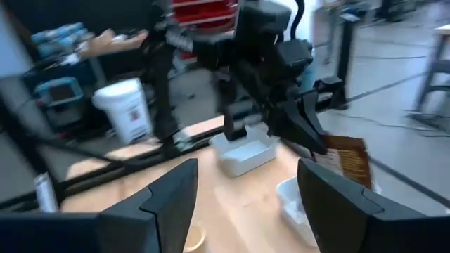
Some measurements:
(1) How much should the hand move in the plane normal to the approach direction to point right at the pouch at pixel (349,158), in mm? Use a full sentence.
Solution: To line the gripper up with the pouch at pixel (349,158) in its own frame, it should move 126 mm right and 65 mm down.
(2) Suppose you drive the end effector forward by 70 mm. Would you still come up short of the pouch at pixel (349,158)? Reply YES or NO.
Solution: YES
